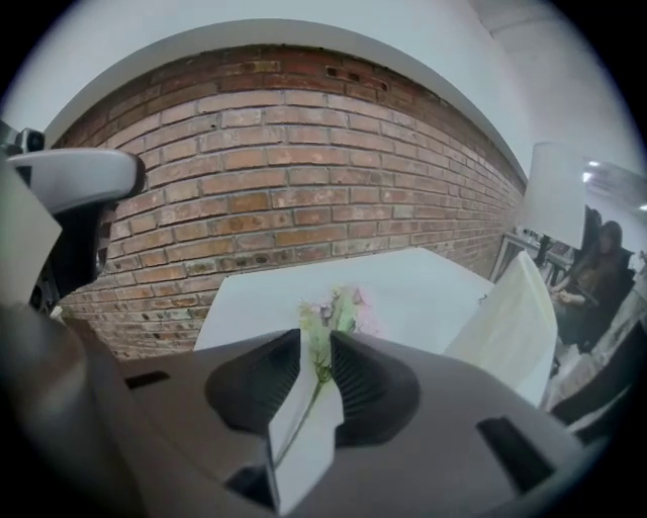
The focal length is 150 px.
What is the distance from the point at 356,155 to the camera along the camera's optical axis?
1.330ft

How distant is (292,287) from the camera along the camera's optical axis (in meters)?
0.39

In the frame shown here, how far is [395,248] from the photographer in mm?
582

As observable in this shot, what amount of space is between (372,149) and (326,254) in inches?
14.87

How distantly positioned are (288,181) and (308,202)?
0.271ft

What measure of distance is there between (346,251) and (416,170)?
0.42 meters

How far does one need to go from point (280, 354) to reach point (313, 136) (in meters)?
0.48

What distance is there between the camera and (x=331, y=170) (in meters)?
0.41

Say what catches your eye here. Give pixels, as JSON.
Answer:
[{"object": "flowers", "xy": [334, 307]}]

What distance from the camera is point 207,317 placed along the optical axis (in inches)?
11.35

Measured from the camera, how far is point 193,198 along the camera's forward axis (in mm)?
334

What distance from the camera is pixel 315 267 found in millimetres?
485

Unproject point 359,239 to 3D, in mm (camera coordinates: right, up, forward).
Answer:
(151, 67, 519)

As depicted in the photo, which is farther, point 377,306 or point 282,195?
point 282,195

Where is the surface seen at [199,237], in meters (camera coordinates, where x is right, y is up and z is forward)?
(-0.338, 0.061, 0.378)

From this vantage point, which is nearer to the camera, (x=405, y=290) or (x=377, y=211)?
(x=405, y=290)

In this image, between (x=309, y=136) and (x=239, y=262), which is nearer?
(x=309, y=136)

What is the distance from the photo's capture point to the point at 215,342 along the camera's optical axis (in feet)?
0.77
